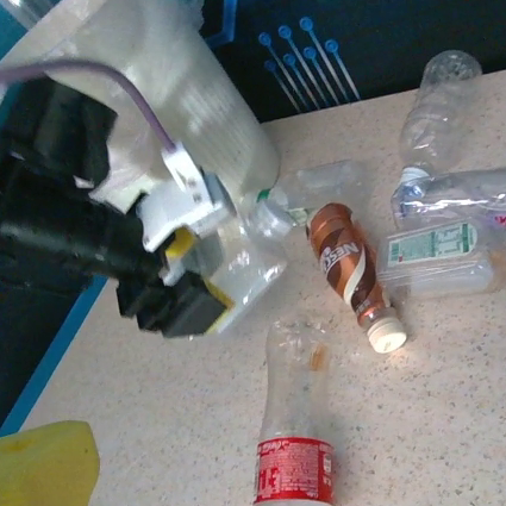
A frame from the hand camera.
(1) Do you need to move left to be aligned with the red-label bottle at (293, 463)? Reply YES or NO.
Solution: YES
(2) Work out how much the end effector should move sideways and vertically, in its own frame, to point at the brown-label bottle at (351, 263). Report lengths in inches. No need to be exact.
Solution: Right 1 in / down 5 in
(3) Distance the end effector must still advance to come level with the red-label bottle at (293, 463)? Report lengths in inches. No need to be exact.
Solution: Around 7 in
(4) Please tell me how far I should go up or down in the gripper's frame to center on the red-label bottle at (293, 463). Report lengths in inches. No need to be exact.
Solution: Down 8 in
